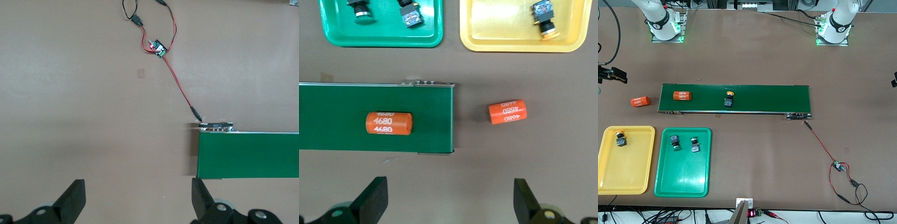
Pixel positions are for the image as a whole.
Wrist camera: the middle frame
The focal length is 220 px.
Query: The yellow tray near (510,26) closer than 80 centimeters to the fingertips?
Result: Yes
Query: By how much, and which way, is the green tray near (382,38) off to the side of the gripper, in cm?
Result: Left: 17.3 centimeters
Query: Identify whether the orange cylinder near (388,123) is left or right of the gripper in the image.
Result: Left
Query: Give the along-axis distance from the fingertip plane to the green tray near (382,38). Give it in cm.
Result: 33.2 centimeters
